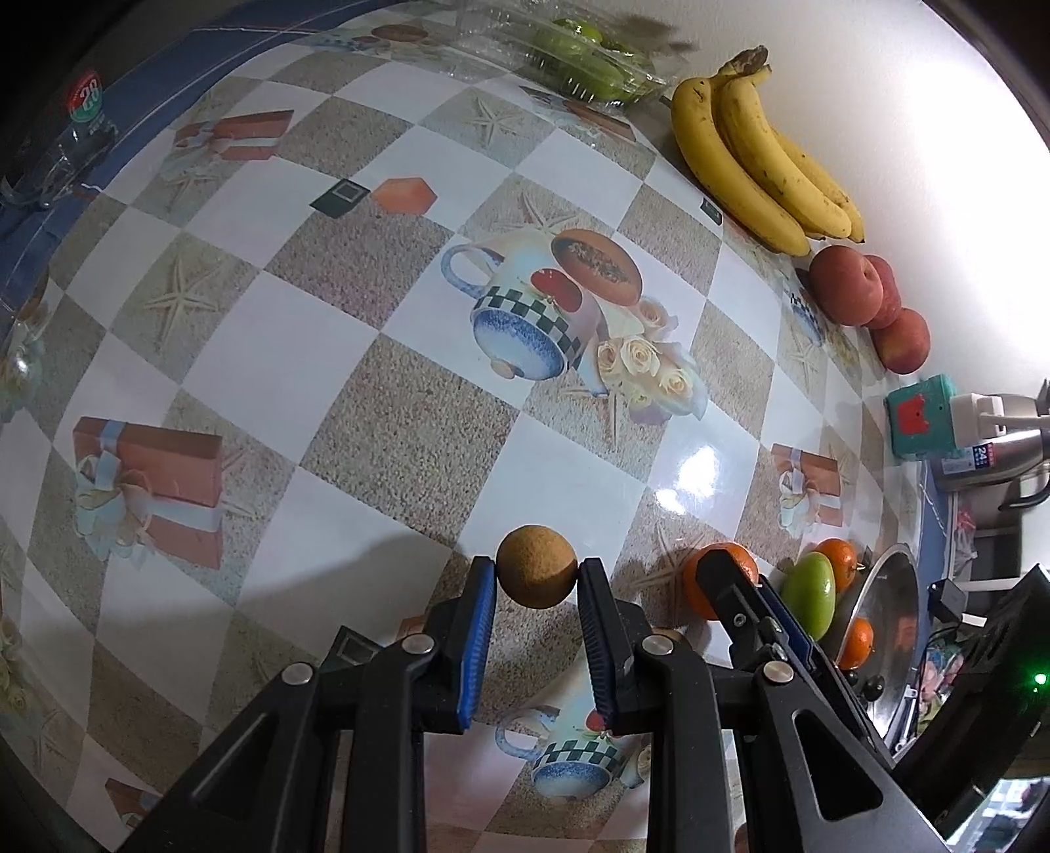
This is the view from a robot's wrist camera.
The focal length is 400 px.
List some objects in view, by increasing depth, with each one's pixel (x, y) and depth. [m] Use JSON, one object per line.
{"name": "orange fruit", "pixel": [842, 556], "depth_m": 0.191}
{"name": "yellow banana bunch", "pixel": [697, 138], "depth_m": 0.202}
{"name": "red peach", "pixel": [844, 282], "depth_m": 0.230}

